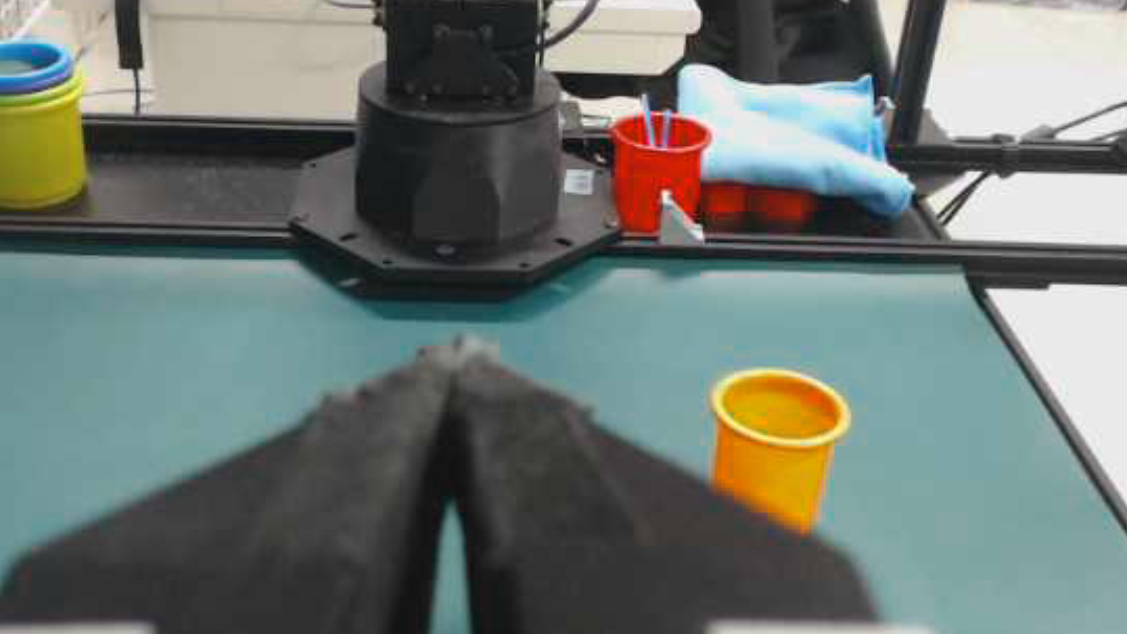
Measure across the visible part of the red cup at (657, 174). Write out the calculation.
Actual size ≈ 5.5 cm
Edges: (613, 174), (701, 174)
Size in the image = 701 - 613 = 88 px
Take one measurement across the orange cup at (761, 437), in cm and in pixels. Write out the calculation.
Actual size ≈ 5.2 cm
Edges: (714, 421), (830, 462)
Size in the image = √((830 - 714)² + (462 - 421)²) = 123 px
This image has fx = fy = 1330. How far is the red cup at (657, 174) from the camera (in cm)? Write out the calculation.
Depth = focal length × actual size / size in the image = 1330 × 5.5 / 88 = 83.1 cm
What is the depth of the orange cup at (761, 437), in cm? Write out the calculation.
Depth = focal length × actual size / size in the image = 1330 × 5.2 / 123 = 56.2 cm
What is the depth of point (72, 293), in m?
0.783
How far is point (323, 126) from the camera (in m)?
0.964
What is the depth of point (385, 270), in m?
0.770
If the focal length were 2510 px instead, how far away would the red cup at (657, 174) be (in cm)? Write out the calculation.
Depth = focal length × actual size / size in the image = 2510 × 5.5 / 88 = 156.9 cm
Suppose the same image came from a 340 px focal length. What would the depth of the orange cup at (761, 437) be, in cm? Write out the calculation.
Depth = focal length × actual size / size in the image = 340 × 5.2 / 123 = 14.4 cm
